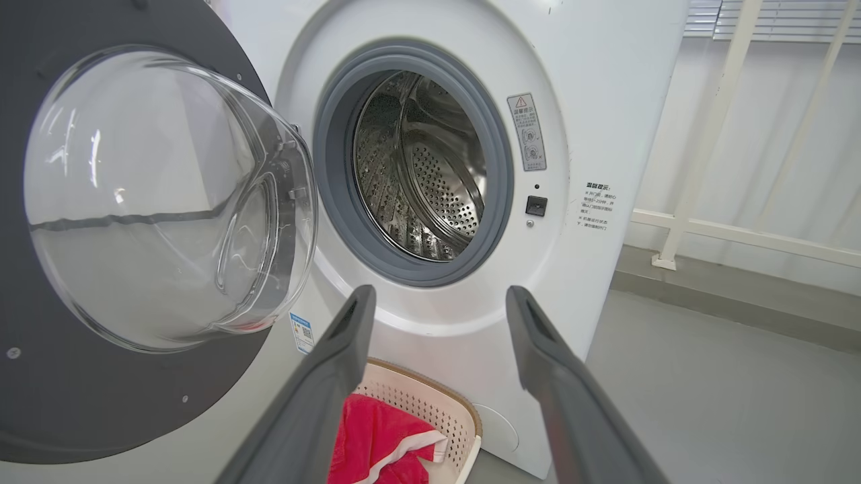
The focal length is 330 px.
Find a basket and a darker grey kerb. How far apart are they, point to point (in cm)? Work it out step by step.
Basket: pixel (395, 385), depth ≈ 56.9 cm
Darker grey kerb: pixel (393, 56), depth ≈ 39.3 cm
Offset across the image ≈ 47.2 cm
Depth offset = 56.9 - 39.3 = 17.6 cm
Total distance = sqrt(offset across the image^2 + depth offset^2) = sqrt(47.2^2 + 17.6^2) = 50.4 cm
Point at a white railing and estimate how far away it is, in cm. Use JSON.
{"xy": [677, 220], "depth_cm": 99.8}
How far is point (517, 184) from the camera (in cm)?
37.9
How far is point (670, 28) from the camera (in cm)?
25.1
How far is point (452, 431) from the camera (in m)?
0.521
